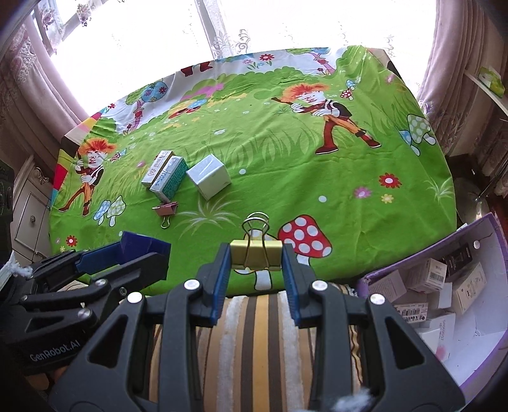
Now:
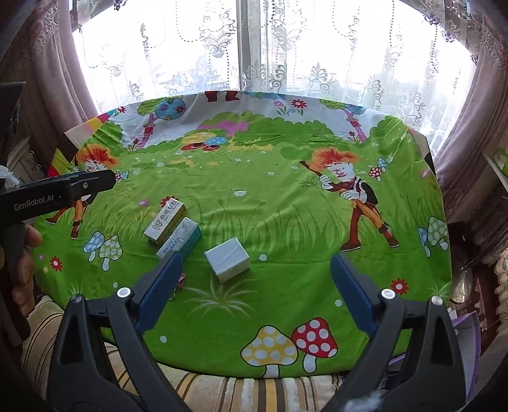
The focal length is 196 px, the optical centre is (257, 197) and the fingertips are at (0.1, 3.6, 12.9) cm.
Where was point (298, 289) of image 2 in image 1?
[279, 191]
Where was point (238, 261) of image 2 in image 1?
[215, 169]
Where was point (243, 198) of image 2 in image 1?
[222, 135]
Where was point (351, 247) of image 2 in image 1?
[327, 151]
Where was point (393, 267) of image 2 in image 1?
[378, 164]
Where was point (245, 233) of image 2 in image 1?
[225, 158]
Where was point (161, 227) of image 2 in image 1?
[154, 172]
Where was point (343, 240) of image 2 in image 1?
[318, 145]
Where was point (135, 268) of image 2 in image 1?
[136, 214]
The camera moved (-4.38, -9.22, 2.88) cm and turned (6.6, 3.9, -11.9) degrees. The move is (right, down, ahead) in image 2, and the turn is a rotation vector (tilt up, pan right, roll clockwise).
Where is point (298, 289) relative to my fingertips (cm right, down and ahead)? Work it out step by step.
Match in image 1: (279, 191)
Lens distortion: too large to triangulate
Depth by eye ≈ 22.6 cm
Right of the camera ≈ 5.3 cm
Down from the camera ≈ 11.8 cm
From the fingertips = (right, down, depth) - fingertips = (5.3, 11.8, 22.6) - (0.1, 3.6, 12.9) = (5.2, 8.2, 9.7) cm
Would the fingertips close on that exact spot? no
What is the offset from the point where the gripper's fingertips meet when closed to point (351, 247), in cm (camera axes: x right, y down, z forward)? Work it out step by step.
Match in image 1: (327, 151)
Lens distortion: too large to triangulate
Depth by eye ≈ 26.2 cm
Right of the camera ≈ 14.1 cm
Down from the camera ≈ 7.7 cm
From the fingertips = (right, down, depth) - fingertips = (14.1, 7.7, 26.2) - (0.1, 3.6, 12.9) = (14.0, 4.1, 13.3) cm
Would the fingertips close on that exact spot? no
